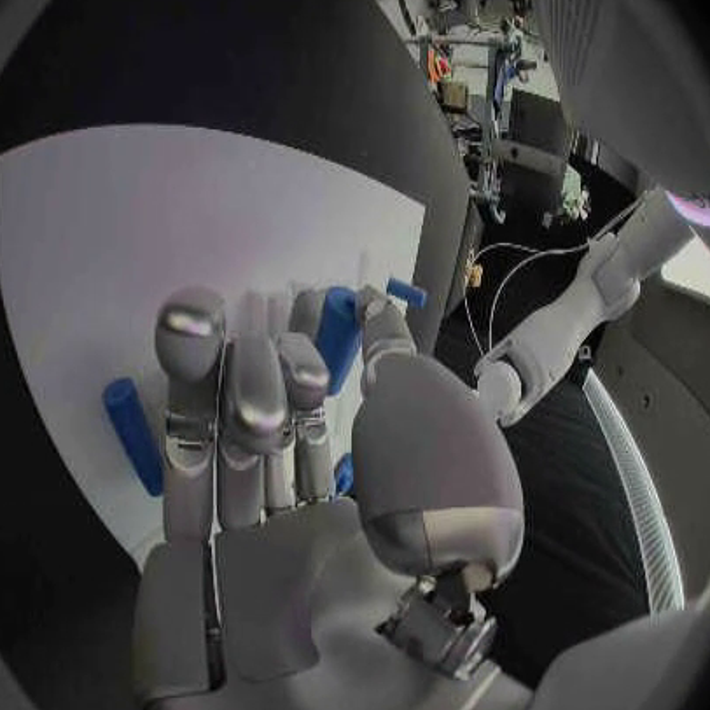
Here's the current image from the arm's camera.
* **farthest of the cylinder @ x=135, y=436 and point x=327, y=123:** Point x=327, y=123
* **farthest of point x=284, y=308 and point x=532, y=380:** Point x=532, y=380
* **farthest of point x=373, y=277 and point x=193, y=139:** Point x=373, y=277
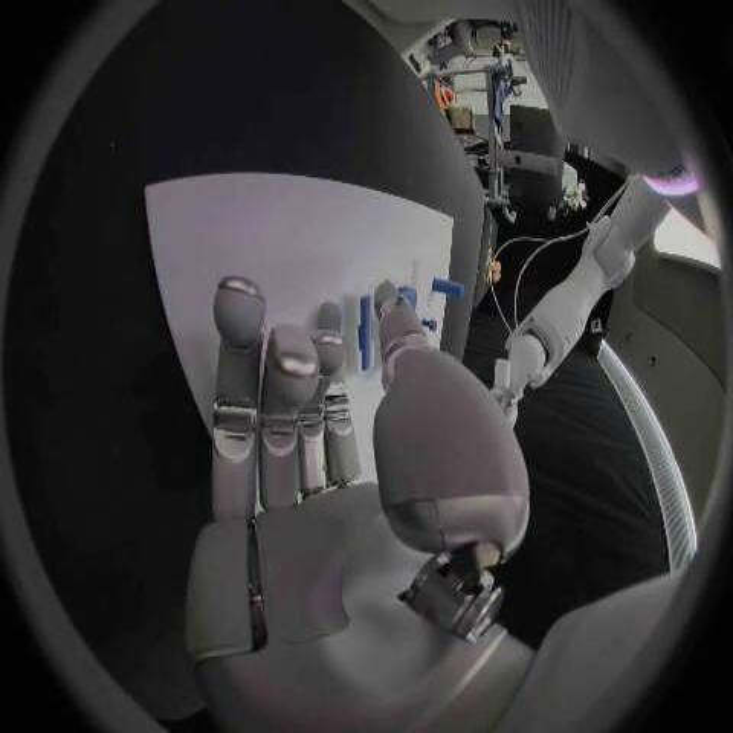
* **farthest of the board @ x=261, y=229 and the bar @ x=367, y=330:** The bar
* **farthest of point x=260, y=211 and point x=345, y=170:** Point x=345, y=170
* **farthest of point x=248, y=199 and point x=344, y=290:** Point x=344, y=290
